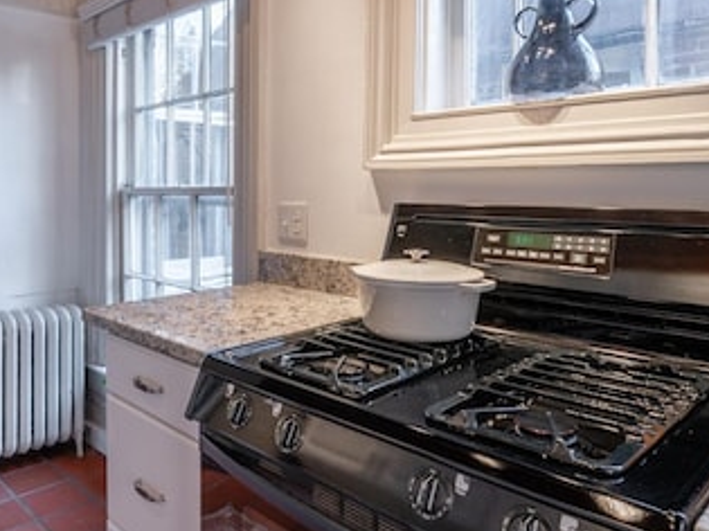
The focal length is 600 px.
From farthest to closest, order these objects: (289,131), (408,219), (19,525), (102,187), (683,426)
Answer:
(102,187) → (19,525) → (289,131) → (408,219) → (683,426)

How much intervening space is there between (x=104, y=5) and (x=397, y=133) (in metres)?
1.57

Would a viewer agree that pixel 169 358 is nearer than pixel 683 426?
No

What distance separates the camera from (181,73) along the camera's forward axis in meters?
2.25

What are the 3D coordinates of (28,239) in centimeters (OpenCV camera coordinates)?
(-148, -11, 251)

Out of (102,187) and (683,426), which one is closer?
(683,426)

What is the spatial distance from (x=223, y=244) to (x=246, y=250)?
305mm

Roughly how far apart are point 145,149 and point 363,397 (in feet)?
6.30

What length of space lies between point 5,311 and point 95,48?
121 cm

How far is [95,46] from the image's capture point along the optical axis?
239cm

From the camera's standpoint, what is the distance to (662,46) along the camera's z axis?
4.22ft

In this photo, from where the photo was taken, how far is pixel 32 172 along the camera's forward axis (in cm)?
249

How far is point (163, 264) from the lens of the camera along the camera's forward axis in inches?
95.9

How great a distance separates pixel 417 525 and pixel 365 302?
0.52m

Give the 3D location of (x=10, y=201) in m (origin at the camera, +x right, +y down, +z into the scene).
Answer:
(-1.53, -0.28, 2.42)

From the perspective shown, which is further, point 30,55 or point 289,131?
point 30,55

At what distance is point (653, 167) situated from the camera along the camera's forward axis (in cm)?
122

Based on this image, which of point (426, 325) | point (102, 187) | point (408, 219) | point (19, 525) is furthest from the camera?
point (102, 187)

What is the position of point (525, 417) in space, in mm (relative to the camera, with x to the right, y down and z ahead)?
(199, 182, 845)

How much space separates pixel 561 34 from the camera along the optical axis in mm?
1340

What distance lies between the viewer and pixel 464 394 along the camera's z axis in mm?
920

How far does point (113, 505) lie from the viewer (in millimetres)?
1460

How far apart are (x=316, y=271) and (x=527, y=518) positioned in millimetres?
1082
